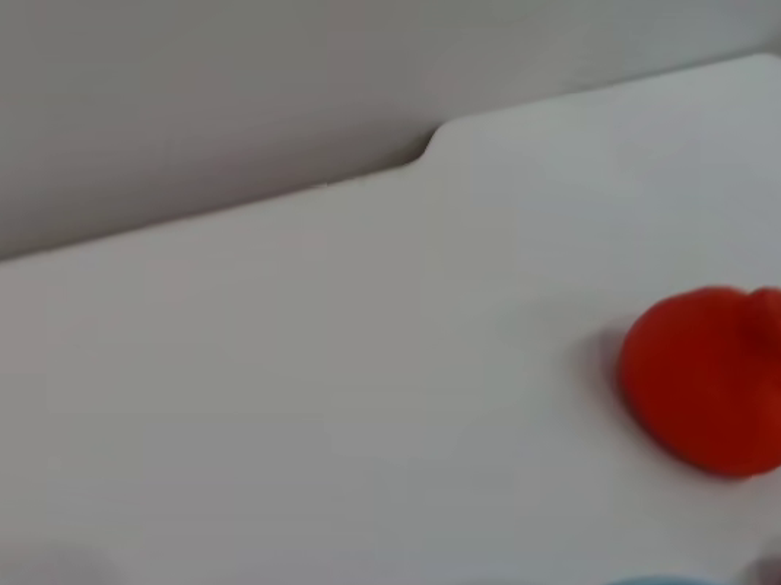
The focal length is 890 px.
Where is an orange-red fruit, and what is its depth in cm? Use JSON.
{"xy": [708, 356], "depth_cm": 36.7}
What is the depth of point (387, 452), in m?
0.347
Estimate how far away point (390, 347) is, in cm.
38.4
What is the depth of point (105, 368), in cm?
33.1
